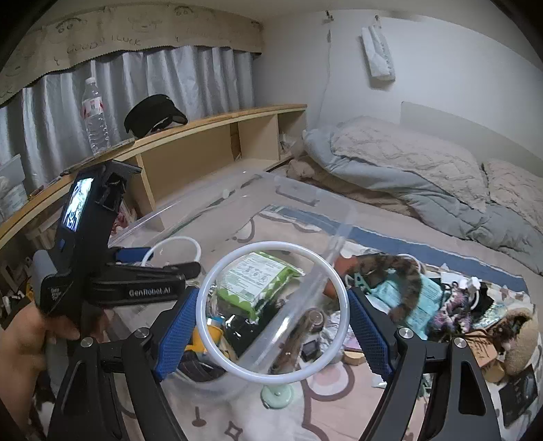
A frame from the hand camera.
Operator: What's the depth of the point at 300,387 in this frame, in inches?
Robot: 10.1 inches
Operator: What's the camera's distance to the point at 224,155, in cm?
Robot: 107.6 centimeters
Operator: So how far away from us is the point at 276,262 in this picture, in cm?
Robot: 43.4 centimeters
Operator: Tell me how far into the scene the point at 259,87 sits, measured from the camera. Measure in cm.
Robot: 123.3 centimeters
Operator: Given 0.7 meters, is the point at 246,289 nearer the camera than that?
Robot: yes
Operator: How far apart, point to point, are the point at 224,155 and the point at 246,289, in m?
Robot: 0.877 meters
